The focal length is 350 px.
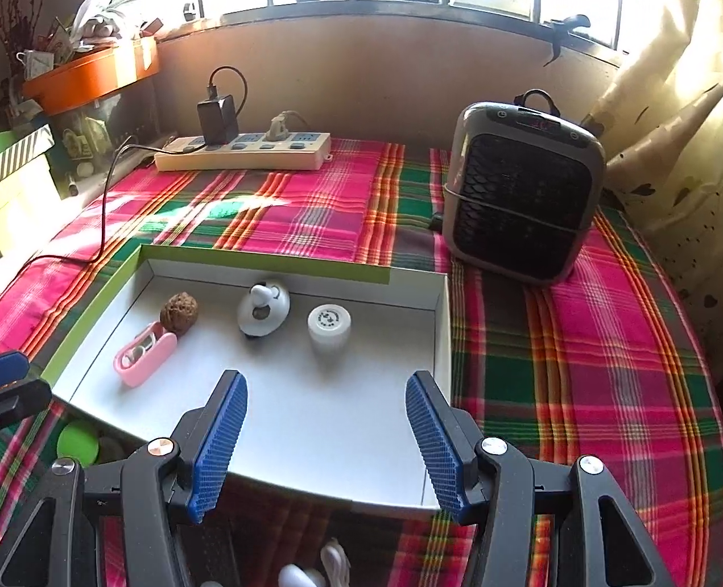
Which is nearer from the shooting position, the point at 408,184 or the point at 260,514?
the point at 260,514

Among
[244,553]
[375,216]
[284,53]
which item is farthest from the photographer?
[284,53]

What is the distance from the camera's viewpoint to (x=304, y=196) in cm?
36.0

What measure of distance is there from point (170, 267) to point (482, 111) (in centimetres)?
26.7

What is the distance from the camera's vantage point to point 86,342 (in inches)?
7.46

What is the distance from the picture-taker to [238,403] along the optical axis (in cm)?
10.2

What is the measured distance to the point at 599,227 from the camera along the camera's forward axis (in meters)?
0.35

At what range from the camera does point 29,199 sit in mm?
323

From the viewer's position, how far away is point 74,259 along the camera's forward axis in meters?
0.28

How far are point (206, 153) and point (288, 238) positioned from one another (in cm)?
22.4

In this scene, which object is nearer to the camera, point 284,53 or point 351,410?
point 351,410

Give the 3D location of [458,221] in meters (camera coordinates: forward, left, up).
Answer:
(0.259, -0.075, 0.054)

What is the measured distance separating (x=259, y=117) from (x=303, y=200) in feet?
0.98

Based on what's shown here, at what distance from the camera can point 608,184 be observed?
1.294ft

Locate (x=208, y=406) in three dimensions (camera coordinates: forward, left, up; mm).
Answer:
(90, 43, -33)

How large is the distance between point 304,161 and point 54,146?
49.8 centimetres

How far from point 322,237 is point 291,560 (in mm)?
253

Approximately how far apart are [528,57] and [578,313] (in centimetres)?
38.1

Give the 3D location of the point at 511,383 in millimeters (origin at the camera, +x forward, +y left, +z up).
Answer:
(208, -99, -58)

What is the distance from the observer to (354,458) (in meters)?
0.17

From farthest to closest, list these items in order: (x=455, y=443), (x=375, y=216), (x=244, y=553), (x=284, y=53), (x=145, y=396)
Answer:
(x=284, y=53) > (x=375, y=216) > (x=145, y=396) > (x=244, y=553) > (x=455, y=443)

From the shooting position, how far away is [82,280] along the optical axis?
263 mm

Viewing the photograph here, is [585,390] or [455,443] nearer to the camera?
[455,443]
